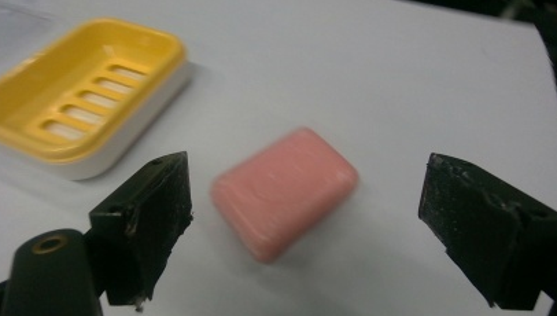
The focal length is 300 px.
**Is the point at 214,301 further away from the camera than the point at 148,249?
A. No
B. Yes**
B

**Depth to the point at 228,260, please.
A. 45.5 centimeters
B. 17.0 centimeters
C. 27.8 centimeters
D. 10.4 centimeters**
B

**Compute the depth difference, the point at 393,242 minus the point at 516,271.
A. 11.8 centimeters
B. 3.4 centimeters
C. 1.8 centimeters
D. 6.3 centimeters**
A

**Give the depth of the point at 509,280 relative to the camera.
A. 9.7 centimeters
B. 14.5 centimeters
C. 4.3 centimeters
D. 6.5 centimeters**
D

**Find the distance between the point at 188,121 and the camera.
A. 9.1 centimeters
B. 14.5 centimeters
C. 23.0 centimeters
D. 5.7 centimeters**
C

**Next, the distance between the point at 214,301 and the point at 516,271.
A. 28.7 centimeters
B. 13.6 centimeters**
B

